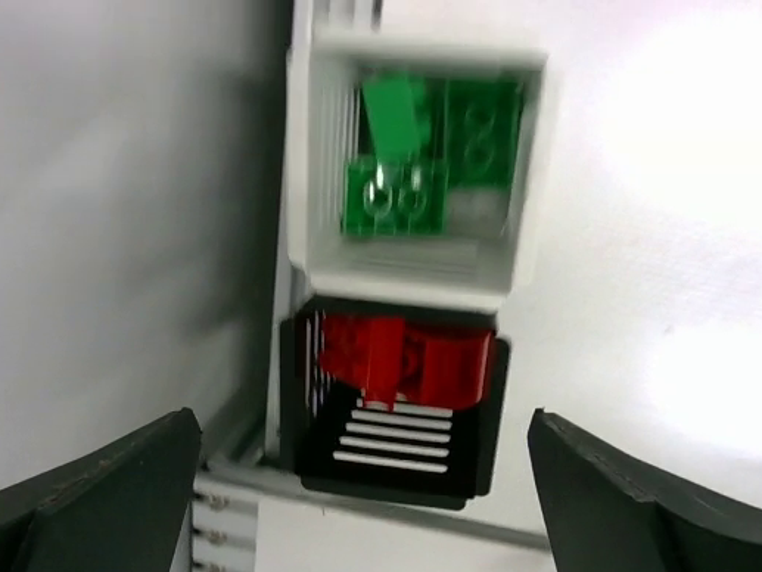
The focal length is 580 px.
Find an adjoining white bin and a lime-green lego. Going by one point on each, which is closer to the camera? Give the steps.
Adjoining white bin: at (462, 269), depth ≈ 22.7 cm
Lime-green lego: at (392, 199), depth ≈ 25.7 cm
Compare the depths: 22.7 < 25.7
Closer: adjoining white bin
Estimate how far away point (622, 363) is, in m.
0.308
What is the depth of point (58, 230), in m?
0.237
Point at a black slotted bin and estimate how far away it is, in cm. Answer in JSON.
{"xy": [432, 456], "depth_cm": 26.0}
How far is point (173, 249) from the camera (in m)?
0.338
